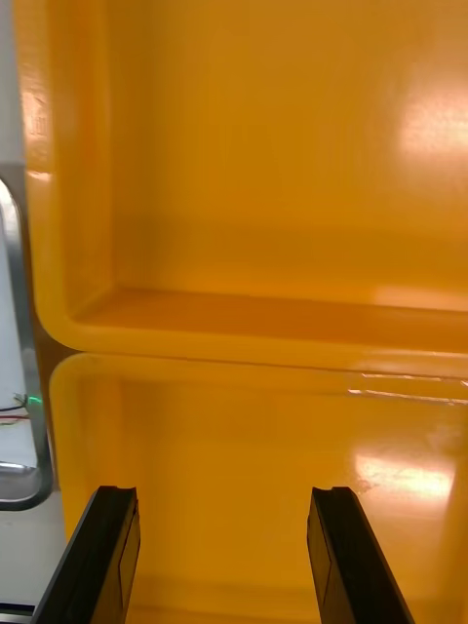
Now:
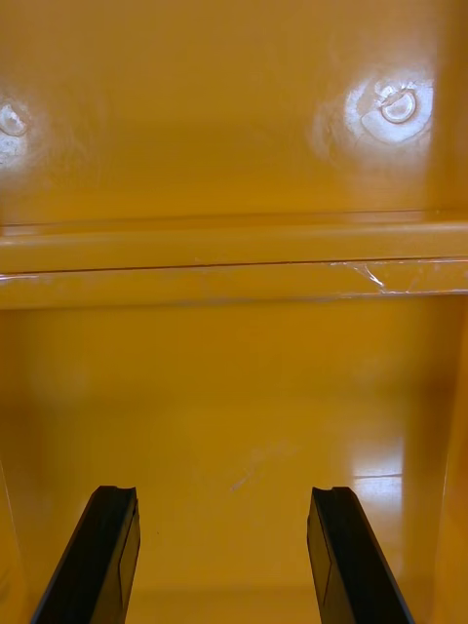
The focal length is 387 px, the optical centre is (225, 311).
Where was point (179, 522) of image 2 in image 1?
[261, 535]
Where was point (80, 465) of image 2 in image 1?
[188, 483]
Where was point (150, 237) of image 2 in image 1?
[312, 347]
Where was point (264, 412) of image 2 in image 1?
[348, 460]
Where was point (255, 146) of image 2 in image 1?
[381, 254]
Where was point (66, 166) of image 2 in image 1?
[221, 252]
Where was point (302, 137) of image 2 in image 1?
[422, 251]
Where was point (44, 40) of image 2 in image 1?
[221, 152]
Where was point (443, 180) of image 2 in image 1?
out of view
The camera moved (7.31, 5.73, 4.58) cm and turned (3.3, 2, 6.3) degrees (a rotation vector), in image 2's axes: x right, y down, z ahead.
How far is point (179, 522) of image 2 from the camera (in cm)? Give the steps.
In image 1: (261, 535)
Lens distortion: small
Corrected for the turn = (261, 535) rotated by (-3.3, -2, -6.3) degrees = (275, 560)
Parallax in x = 275 − 179 = 96 px
Pixels from centre = 275 − 225 = 50 px
Depth = (focal length × move right − pixels from centre × move ahead) / parallax = (387 × 7.31 − 50 × 4.58) / 96 = (2828.97 − 229) / 96 = 2599.97 / 96 = 27.1 cm
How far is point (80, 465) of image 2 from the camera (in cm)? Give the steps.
In image 1: (188, 483)
Lens distortion: small
Corrected for the turn = (188, 483) rotated by (-3.3, -2, -6.3) degrees = (194, 515)
Parallax in x = 194 − 80 = 114 px
Pixels from centre = 194 − 225 = -31 px
Depth = (focal length × move right − pixels from centre × move ahead) / parallax = (387 × 7.31 − (-31) × 4.58) / 114 = (2828.97 − (-141.98)) / 114 = 2970.95 / 114 = 26.1 cm
